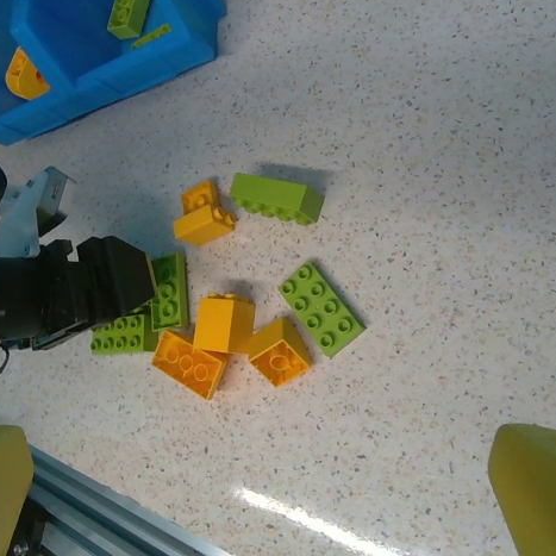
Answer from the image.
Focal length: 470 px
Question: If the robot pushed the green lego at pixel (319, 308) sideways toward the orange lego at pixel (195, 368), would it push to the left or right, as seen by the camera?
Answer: Left

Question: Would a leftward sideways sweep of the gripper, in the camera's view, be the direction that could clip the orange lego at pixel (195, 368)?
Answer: Yes

